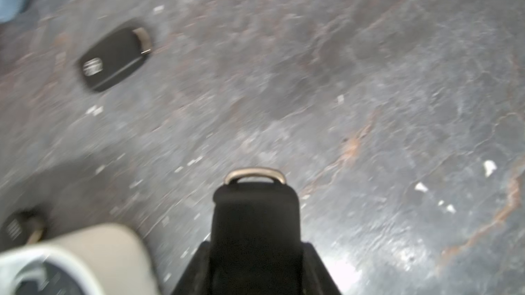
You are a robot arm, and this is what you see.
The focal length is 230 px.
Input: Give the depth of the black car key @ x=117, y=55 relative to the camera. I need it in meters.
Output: About 0.203 meters
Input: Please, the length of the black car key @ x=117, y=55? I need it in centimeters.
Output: About 6.6 centimeters
